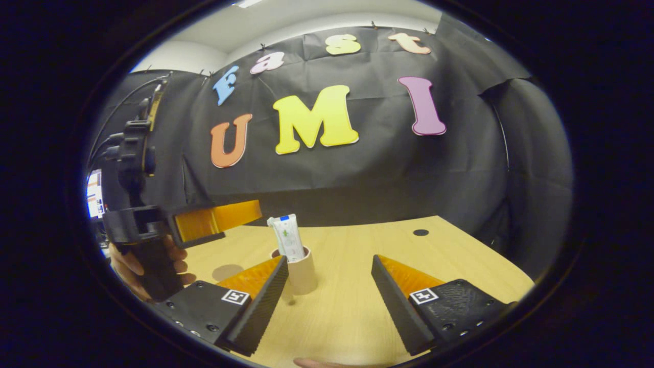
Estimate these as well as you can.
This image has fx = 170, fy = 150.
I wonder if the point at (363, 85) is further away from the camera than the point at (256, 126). no
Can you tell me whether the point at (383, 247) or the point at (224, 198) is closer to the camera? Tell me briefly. Pretty sure it's the point at (383, 247).
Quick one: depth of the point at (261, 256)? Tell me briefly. I'd say 15.6 inches.
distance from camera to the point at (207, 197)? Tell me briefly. Roughly 28.9 inches from the viewpoint.
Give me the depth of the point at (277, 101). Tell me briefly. 24.7 inches or so.
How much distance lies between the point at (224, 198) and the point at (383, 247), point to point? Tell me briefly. approx 29.5 inches
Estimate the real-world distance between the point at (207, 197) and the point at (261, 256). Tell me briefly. About 24.5 inches apart.
